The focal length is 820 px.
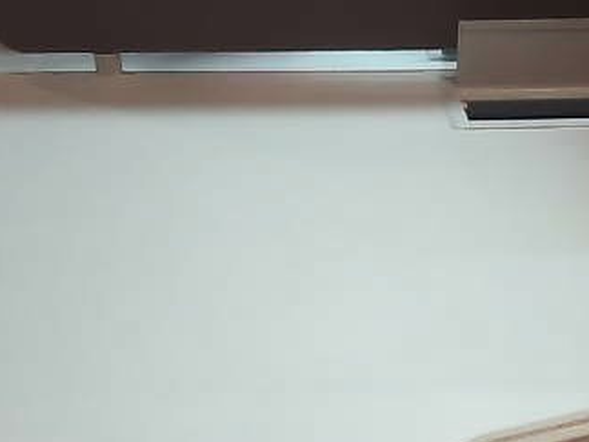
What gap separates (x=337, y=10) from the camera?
29.82 inches

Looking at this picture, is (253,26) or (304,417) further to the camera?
(253,26)

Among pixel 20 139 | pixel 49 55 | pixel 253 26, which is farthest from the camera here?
pixel 49 55

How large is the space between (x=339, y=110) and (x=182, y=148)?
143 mm

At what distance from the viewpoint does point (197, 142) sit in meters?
0.648

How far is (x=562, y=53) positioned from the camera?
0.714 meters

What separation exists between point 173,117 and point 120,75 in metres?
0.144

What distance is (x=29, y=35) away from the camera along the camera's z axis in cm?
81.1

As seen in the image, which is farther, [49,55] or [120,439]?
[49,55]

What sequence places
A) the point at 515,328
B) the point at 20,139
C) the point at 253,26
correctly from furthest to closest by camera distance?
the point at 253,26
the point at 20,139
the point at 515,328

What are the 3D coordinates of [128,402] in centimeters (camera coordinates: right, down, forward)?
(-7.3, 8.0, 36.3)

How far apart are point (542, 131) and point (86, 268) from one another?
1.180 ft

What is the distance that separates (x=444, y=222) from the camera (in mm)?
507

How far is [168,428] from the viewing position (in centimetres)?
34.5

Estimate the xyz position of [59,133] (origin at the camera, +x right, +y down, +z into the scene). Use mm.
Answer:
(-184, -67, 678)

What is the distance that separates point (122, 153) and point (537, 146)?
308 millimetres

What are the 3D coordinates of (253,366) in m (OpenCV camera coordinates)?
(-0.019, 0.068, 0.382)

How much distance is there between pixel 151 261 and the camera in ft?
1.580

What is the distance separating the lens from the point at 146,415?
0.354 metres

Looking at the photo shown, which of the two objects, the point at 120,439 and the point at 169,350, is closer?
the point at 120,439

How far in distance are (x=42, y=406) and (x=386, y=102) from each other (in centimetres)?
43.9

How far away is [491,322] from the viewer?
40.2 centimetres

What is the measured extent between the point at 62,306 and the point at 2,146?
0.260m
